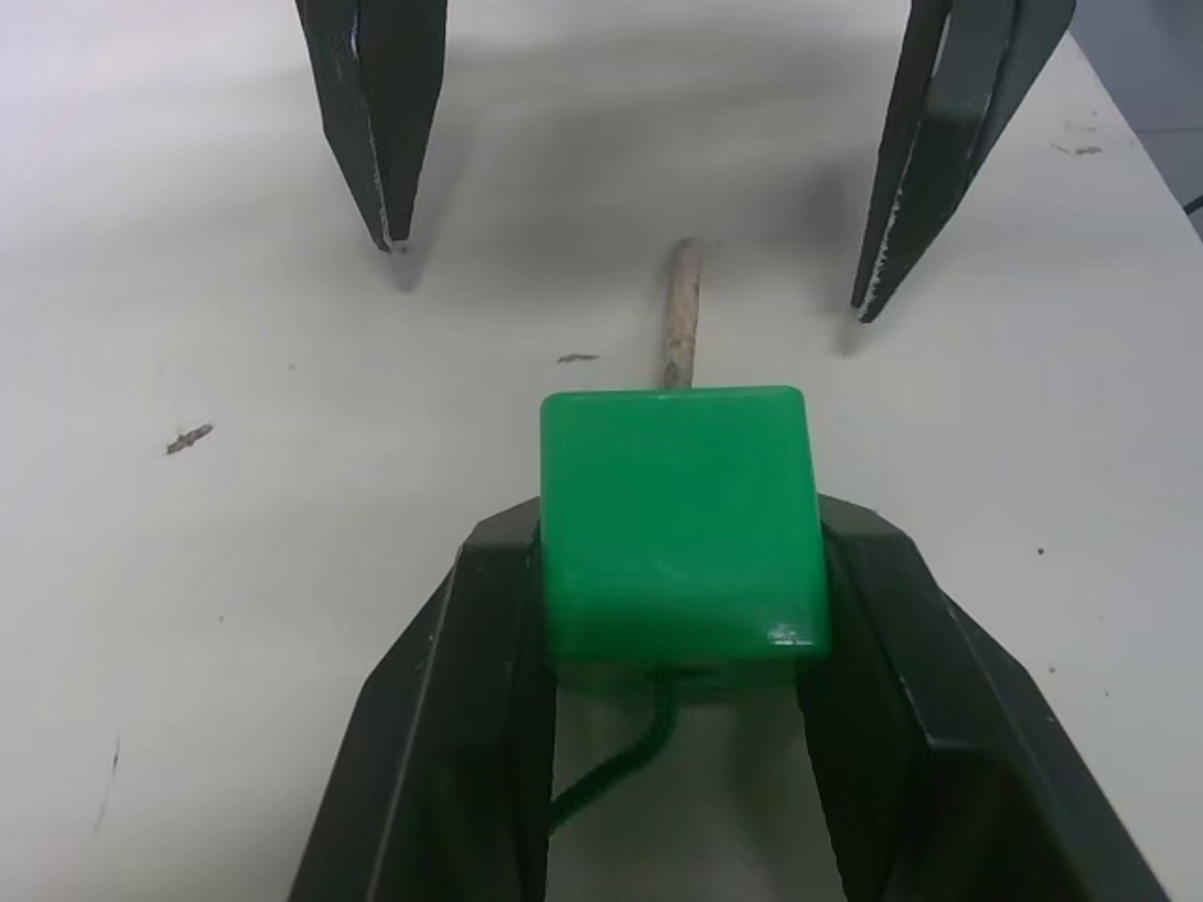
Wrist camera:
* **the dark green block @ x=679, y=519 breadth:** 2.8 centimetres
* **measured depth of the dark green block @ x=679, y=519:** 7.4 centimetres
